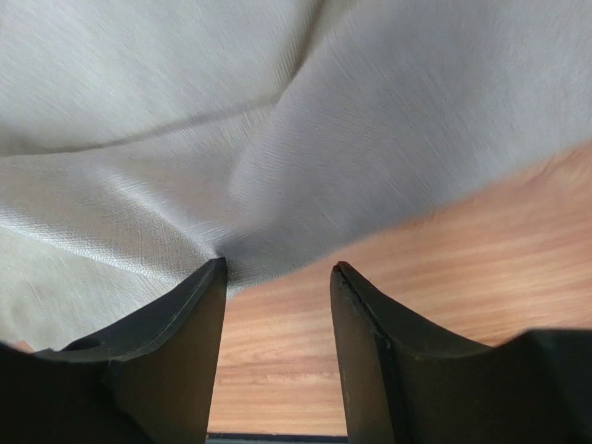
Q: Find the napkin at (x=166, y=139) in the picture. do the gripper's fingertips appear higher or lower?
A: lower
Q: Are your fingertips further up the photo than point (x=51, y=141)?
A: no
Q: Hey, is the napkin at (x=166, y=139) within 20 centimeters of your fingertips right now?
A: yes
